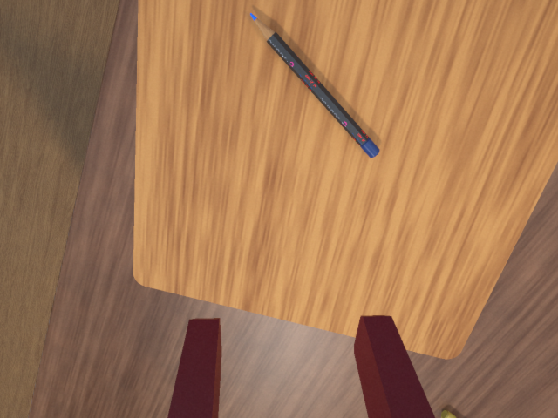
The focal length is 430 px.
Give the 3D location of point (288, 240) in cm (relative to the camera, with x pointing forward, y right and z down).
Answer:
(39.2, 0.8, 2.9)

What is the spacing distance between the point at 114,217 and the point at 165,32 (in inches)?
7.13

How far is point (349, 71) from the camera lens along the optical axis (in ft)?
1.051

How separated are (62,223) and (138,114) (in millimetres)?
1128

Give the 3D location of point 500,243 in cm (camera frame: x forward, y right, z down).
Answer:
(36.2, 18.7, 2.9)

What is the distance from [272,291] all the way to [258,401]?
0.160m

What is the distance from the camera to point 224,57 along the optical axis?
0.330 m

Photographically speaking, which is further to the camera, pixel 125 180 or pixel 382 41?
pixel 125 180

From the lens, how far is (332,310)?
1.375 ft

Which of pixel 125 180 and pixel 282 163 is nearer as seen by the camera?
pixel 282 163

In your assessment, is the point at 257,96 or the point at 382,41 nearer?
the point at 382,41

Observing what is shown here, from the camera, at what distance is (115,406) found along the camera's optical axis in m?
0.537

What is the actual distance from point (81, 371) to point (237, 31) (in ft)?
1.440

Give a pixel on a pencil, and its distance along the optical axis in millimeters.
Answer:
(317, 89), 320 millimeters

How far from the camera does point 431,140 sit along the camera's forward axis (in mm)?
334

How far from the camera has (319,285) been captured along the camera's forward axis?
409mm

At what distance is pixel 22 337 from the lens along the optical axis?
159.3cm

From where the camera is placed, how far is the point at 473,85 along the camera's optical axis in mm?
312
